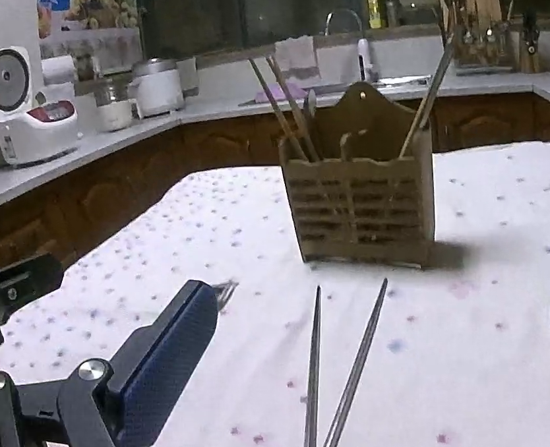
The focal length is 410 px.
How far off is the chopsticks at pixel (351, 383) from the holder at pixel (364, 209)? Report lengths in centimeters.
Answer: 18.2
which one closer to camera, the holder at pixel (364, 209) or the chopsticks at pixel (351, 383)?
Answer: chopsticks
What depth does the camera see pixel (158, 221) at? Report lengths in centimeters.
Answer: 65.6
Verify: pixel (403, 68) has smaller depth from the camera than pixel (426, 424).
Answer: no
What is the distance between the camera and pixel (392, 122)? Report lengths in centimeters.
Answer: 40.4
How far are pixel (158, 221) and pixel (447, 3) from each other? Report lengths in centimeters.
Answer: 149.2
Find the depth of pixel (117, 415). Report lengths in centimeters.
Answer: 7.3
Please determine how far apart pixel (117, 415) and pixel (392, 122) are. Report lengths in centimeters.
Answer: 39.3
